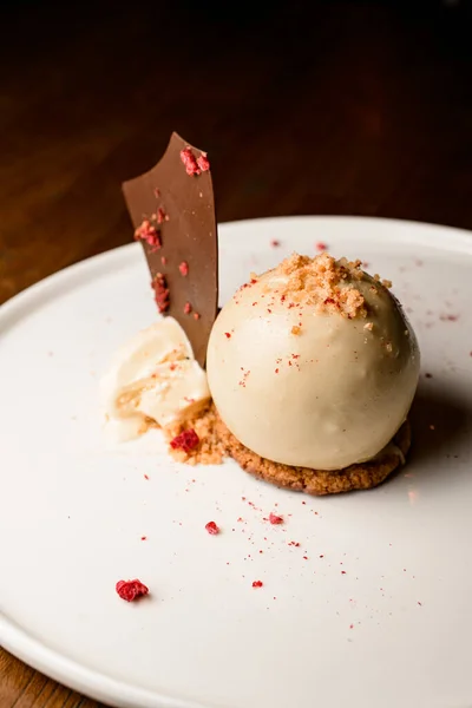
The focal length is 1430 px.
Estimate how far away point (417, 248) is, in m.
0.547
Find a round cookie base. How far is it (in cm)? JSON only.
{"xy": [320, 477], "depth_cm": 43.4}
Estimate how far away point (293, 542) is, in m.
0.415
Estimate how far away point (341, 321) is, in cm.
41.6
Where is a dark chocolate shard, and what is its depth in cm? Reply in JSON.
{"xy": [179, 238], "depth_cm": 47.2}
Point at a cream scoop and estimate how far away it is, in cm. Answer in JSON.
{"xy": [313, 365], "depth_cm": 41.6}
